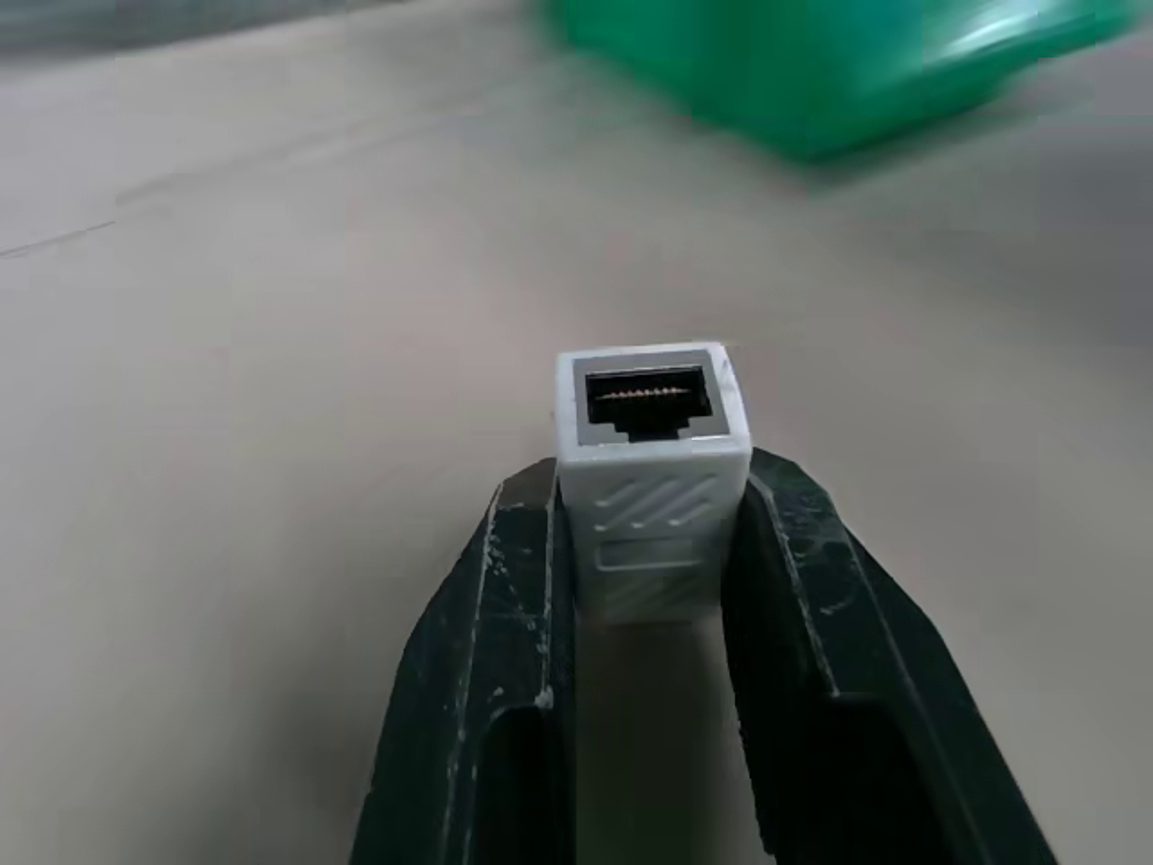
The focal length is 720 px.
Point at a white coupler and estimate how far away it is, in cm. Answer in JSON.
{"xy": [653, 474], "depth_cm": 7.6}
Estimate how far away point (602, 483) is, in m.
0.076
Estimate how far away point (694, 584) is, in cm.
8.5
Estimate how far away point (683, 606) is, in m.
0.087
